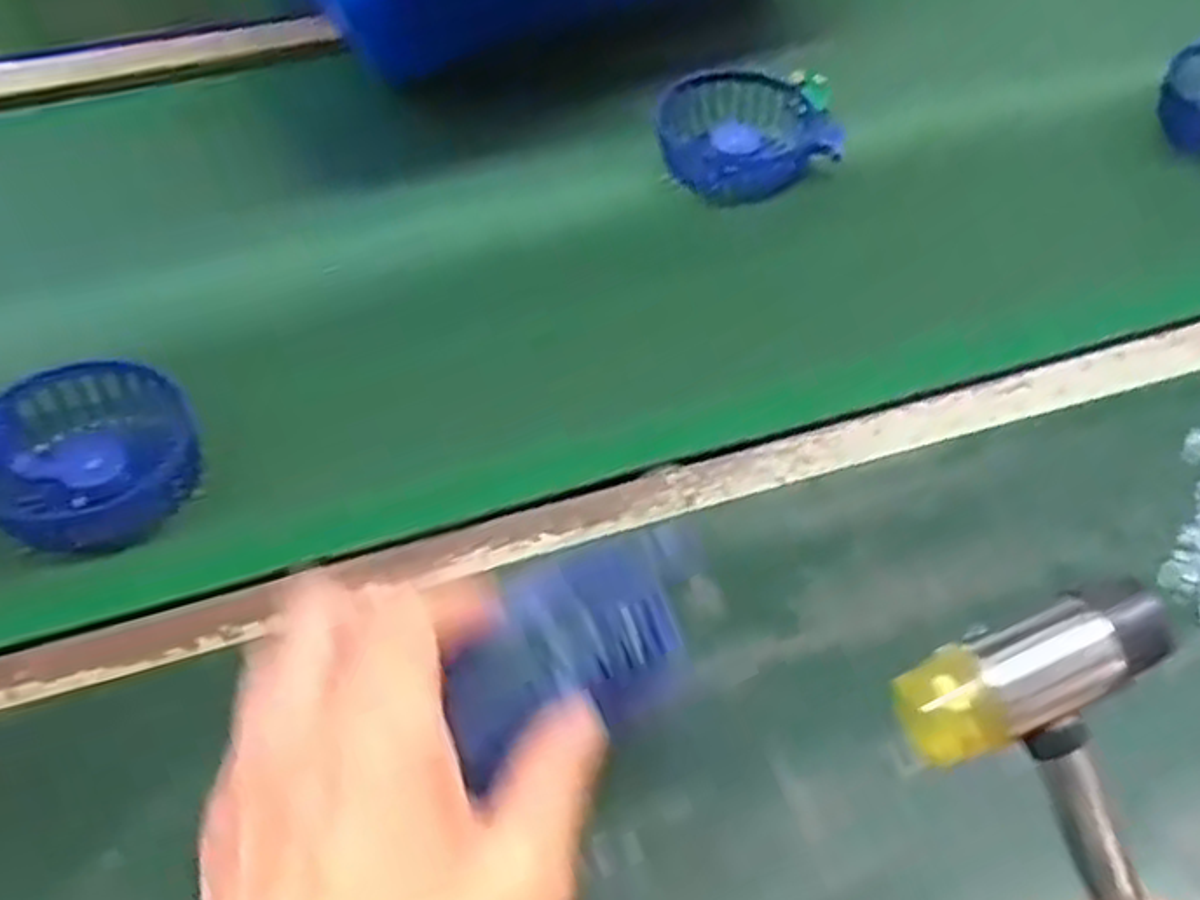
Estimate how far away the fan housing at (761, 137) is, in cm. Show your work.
Endpoints: (657, 136), (844, 136)
Real size: about 10.7 cm
Apparent size = 844 - 657 = 187 px
Focal length: about 1110 px
Distance from the camera = focal length * real size / apparent size = 1110 * 10.7 / 187 = 63.5 cm
